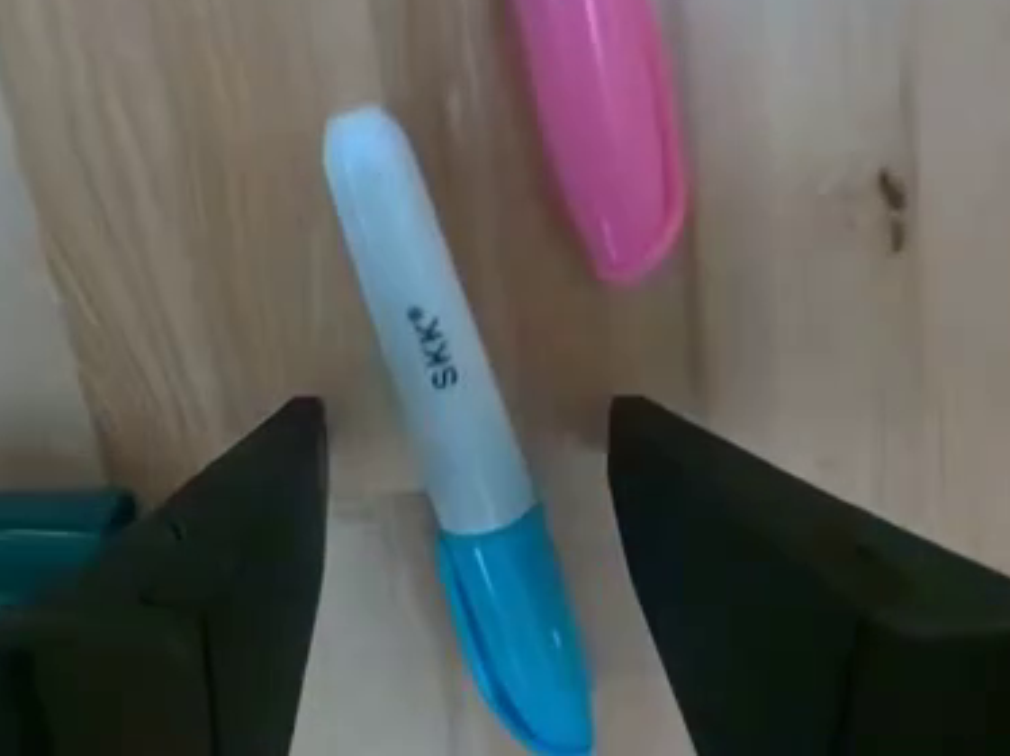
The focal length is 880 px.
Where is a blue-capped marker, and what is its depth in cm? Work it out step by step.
Pixel: (517, 630)
Edges: (414, 447), (508, 420)
Size in the image = sqrt((508 - 414)^2 + (447 - 420)^2) = 98 px
Physical size ≈ 1.1 cm
Depth = focal length * physical size / size in the image = 880 * 1.1 / 98 = 9.9 cm
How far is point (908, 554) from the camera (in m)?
0.065
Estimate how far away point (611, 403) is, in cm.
10.6
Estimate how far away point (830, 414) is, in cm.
10.9
